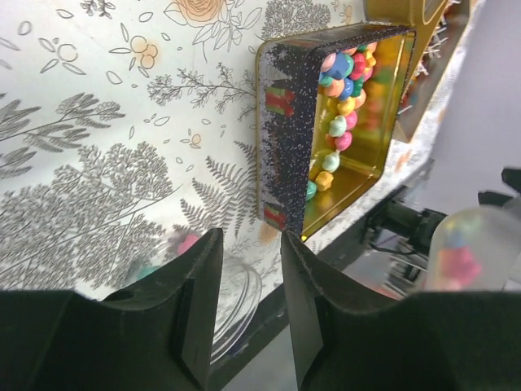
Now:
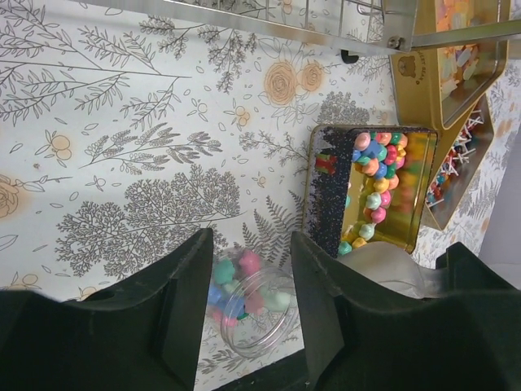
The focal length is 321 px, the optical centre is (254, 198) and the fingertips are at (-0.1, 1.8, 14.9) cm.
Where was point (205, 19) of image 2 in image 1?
out of view
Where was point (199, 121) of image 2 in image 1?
[68, 78]
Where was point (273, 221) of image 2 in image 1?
[221, 185]
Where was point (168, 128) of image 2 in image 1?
[13, 102]
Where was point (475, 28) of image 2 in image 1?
out of view
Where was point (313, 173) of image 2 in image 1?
[264, 113]
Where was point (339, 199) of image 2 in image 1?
[303, 150]
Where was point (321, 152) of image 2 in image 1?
[273, 85]
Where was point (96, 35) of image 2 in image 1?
out of view
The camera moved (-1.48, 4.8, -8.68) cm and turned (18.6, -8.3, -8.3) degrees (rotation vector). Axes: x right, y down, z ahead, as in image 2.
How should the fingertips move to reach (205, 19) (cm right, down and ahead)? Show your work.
Same point in image 1: out of view, so can't triangulate
Depth by eye ≈ 22.2 cm
Right of the camera = (x − centre x) × depth / focal length = (205 − 254) × 22.2 / 321 = -3.4 cm
Down from the camera = (y − centre y) × depth / focal length = (19 − 198) × 22.2 / 321 = -12.4 cm
From the fingertips = (right, down, depth) − fingertips = (-3.4, -12.4, 22.2) − (-0.1, 1.8, 14.9) = (-3.3, -14.2, 7.3) cm
Between the fingers? no
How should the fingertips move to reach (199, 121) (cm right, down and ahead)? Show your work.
Same point in image 1: (68, 78)
Lens distortion: small
Corrected for the turn = (68, 78) rotated by (-18.6, 8.3, 8.3) degrees = (146, 172)
Parallax in x = 146 − 199 = -53 px
Pixels from centre = 146 − 254 = -108 px
Depth = (focal length × move right − pixels from centre × move ahead) / parallax = (321 × (-1.48) − (-108) × (-8.68)) / (-53) = (-475.08 − 937.44) / (-53) = -1412.52 / (-53) = 26.7 cm
Right of the camera = (x − centre x) × depth / focal length = (199 − 254) × 26.7 / 321 = -4.6 cm
Down from the camera = (y − centre y) × depth / focal length = (121 − 198) × 26.7 / 321 = -6.4 cm
From the fingertips = (right, down, depth) − fingertips = (-4.6, -6.4, 26.7) − (-0.1, 1.8, 14.9) = (-4.5, -8.2, 11.8) cm
Between the fingers? no
